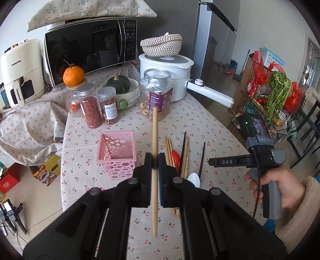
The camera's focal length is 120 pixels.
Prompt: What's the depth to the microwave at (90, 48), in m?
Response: Looks like 0.398 metres.

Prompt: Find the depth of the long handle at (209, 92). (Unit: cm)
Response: Roughly 43.4 centimetres from the viewpoint.

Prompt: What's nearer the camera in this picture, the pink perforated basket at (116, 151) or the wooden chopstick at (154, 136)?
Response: The wooden chopstick is closer to the camera.

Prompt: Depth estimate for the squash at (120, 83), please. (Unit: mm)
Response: The camera is 428 millimetres from the squash at (120, 83).

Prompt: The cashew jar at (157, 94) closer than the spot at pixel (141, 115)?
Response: Yes.

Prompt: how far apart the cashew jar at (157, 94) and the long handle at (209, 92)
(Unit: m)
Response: I get 0.224 metres.

